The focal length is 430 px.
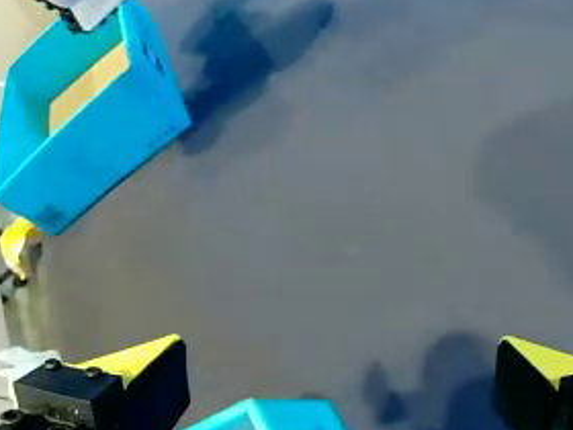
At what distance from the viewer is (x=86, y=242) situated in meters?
0.60

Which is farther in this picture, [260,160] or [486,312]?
[260,160]

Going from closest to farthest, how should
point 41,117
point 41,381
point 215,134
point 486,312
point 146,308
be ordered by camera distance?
point 41,381
point 486,312
point 146,308
point 215,134
point 41,117

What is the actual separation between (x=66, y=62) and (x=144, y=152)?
1.256 feet

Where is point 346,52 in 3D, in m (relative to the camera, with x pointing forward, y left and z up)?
(0.545, -0.078, 0.217)

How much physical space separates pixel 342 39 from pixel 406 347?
1.338 feet

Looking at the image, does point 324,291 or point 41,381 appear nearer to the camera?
point 41,381

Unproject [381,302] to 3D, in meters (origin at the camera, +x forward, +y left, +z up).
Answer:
(0.399, -0.089, -0.084)

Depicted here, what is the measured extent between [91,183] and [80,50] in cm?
36.4

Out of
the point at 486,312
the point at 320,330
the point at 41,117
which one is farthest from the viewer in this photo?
the point at 41,117

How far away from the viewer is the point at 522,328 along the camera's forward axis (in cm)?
33.3

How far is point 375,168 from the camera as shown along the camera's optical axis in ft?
1.50

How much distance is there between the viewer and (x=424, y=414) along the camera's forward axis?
1.119 feet

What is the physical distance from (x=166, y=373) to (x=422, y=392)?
312 mm

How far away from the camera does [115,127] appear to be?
54.6 cm

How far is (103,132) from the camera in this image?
0.54 meters

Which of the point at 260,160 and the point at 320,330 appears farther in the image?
the point at 260,160

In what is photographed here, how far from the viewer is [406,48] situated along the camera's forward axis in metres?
0.51

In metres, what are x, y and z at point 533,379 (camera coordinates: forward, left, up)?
(0.081, -0.054, -0.039)

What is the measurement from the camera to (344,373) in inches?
15.22

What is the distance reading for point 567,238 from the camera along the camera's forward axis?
34.3 cm

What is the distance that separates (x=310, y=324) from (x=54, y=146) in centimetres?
39.9

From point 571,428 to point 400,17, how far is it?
0.57 metres
